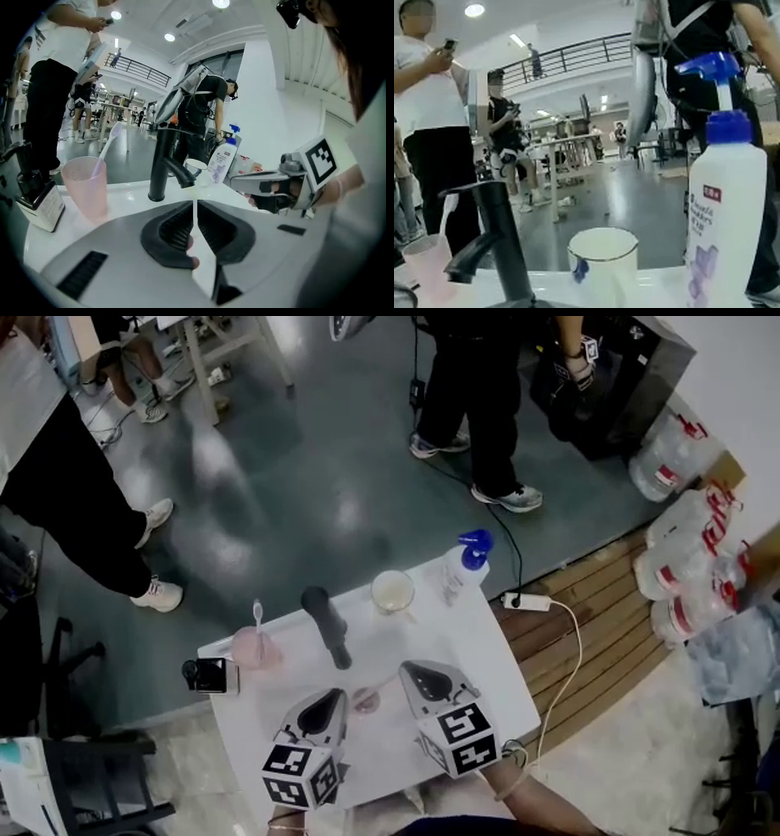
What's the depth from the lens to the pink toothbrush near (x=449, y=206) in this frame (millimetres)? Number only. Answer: 242
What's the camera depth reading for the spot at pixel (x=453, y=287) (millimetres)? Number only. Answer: 222
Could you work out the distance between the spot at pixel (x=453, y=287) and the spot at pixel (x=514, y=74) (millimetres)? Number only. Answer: 6705
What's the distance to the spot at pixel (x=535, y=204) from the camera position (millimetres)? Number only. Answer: 2370
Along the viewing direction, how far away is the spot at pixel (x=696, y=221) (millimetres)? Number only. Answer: 176
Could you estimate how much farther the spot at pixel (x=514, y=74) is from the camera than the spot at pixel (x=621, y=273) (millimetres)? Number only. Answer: 5821
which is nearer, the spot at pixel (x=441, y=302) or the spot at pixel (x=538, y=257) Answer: spot at pixel (x=441, y=302)
